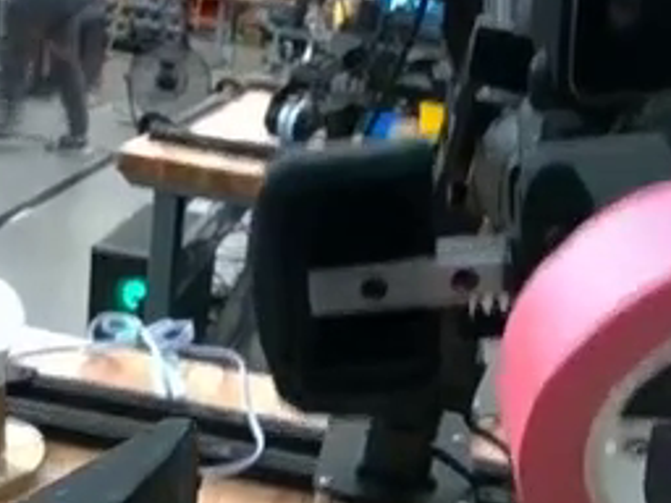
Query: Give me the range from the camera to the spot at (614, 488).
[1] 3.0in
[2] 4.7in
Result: 2
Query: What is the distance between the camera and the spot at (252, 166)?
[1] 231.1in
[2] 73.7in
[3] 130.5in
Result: 2
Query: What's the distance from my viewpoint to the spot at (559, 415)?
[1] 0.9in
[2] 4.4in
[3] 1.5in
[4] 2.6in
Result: 2
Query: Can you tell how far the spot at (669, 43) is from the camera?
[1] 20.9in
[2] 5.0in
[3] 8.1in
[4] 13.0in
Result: 3
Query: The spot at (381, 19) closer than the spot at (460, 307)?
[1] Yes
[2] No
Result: 2
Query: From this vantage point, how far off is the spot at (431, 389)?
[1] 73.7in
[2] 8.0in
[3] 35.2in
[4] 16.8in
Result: 2
